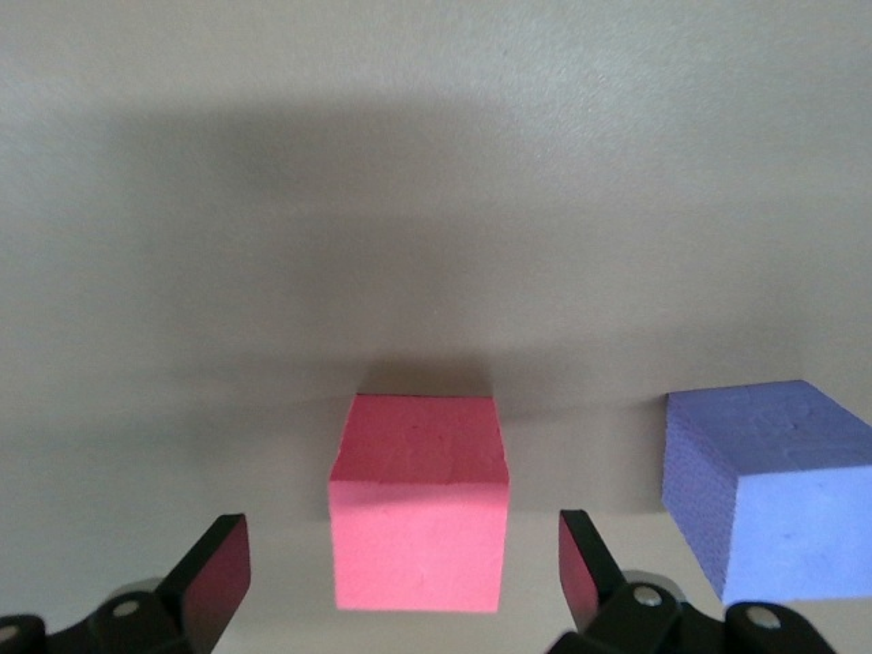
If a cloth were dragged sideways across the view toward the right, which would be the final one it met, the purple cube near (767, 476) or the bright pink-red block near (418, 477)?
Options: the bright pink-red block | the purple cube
the purple cube
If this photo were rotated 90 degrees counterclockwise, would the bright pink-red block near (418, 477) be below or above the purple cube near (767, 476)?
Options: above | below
below
